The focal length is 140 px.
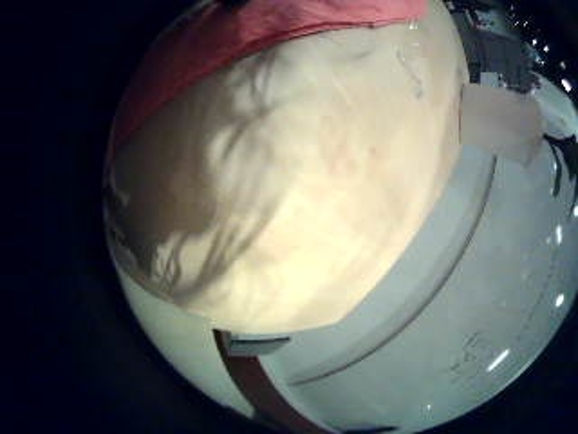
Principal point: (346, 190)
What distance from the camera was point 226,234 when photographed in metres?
0.06

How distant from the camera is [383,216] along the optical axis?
154 mm

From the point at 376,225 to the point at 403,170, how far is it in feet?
0.23

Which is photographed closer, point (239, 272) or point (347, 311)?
point (239, 272)

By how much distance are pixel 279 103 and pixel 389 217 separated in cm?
15.9

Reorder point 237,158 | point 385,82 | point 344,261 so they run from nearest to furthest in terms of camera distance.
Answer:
point 237,158, point 385,82, point 344,261

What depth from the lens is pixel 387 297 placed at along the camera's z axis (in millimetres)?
554

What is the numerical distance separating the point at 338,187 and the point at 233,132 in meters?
0.07

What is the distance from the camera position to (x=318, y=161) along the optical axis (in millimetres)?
81

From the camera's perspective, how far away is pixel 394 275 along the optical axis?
0.60 meters

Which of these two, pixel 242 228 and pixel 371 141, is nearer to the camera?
pixel 242 228

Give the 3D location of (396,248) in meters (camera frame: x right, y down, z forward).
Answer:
(0.094, 0.108, 0.234)

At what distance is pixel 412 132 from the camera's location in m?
0.13

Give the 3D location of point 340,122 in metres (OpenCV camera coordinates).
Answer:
(-0.004, -0.043, 0.079)

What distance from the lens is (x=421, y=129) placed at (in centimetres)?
13.9

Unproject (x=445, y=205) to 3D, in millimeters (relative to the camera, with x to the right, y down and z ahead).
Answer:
(548, 79, 648)

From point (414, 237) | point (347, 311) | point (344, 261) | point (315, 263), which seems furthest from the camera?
point (414, 237)

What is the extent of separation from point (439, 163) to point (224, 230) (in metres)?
0.30

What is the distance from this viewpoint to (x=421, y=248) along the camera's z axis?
1.989 feet

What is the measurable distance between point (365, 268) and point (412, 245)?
0.58m

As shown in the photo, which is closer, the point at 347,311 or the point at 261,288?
the point at 261,288

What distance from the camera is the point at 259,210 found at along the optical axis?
69 millimetres

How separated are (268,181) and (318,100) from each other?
0.174 ft
